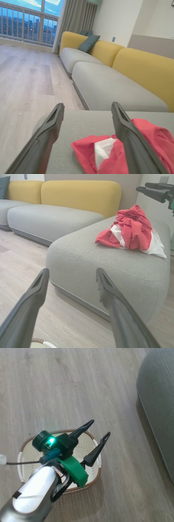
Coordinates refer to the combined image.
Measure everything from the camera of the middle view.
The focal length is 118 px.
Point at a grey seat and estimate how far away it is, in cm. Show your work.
Location: (91, 261)
Opposite edges: (45, 261), (170, 273)
Apparent span = sqrt((170 - 45)^2 + (273 - 261)^2) = 126 px
Physical span ≈ 59.3 cm
Depth = focal length * physical span / apparent span = 118 * 59.3 / 126 = 55.5 cm
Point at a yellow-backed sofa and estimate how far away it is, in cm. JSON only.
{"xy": [79, 195], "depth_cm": 147.6}
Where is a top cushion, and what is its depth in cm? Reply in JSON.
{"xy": [80, 246], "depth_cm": 57.2}
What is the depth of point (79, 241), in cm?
60.8
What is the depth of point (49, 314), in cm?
64.8
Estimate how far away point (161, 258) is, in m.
0.503
